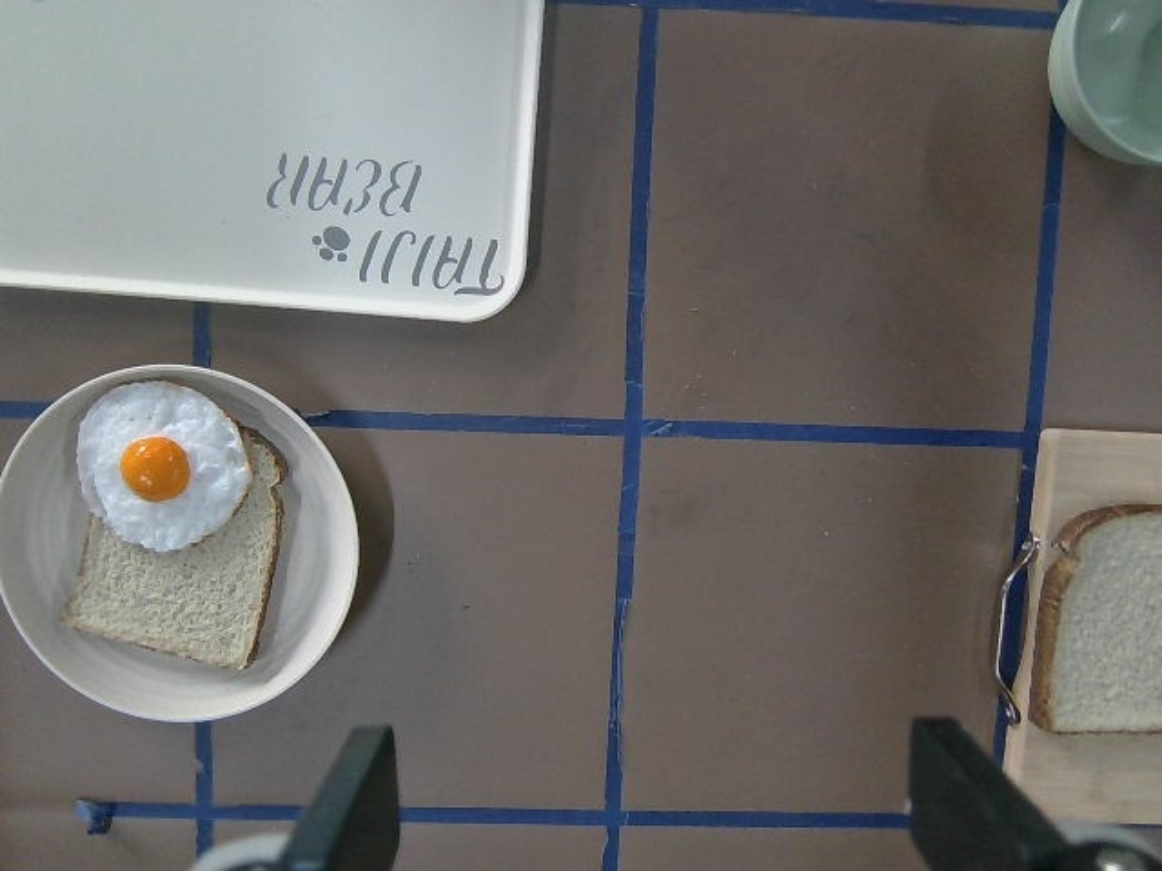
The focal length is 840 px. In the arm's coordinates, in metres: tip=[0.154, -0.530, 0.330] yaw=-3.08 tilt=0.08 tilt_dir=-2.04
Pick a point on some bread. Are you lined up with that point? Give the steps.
Bread: at (1099, 608)
Spot straight below the gripper: (584, 512)
Gap right in the picture ≈ 0.294 m
Gap up in the picture ≈ -0.062 m
Picture right, in the arm's axes = (cos(yaw), sin(yaw)) = (cos(-3.08), sin(-3.08)) = (-0.998, -0.062)
Picture up, in the arm's axes = (-sin(yaw), cos(yaw)) = (0.062, -0.998)
Move = gap right * picture right + gap up * picture up = 0.294 * (-0.998, -0.062) + (-0.062) * (0.062, -0.998) = (-0.297, 0.044) m
Goal = tip + move = (0.154, -0.530) + (-0.297, 0.044) = (-0.143, -0.486) m
Length of the move = sqrt((-0.297)^2 + 0.044^2) = 0.300 m
Lined up (within 0.02 m)? 0.300 >= 0.02, so no
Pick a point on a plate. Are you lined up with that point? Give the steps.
Plate: at (135, 681)
Spot straight below the gripper: (584, 512)
Gap right in the picture ≈ -0.255 m
Gap up in the picture ≈ -0.087 m
Picture right, in the arm's axes = (cos(yaw), sin(yaw)) = (cos(-3.08), sin(-3.08)) = (-0.998, -0.062)
Picture up, in the arm's axes = (-sin(yaw), cos(yaw)) = (0.062, -0.998)
Move = gap right * picture right + gap up * picture up = -0.255 * (-0.998, -0.062) + (-0.087) * (0.062, -0.998) = (0.249, 0.103) m
Goal = tip + move = (0.154, -0.530) + (0.249, 0.103) = (0.403, -0.427) m
Length of the move = sqrt(0.249^2 + 0.103^2) = 0.269 m
Lined up (within 0.02 m)? 0.269 >= 0.02, so no
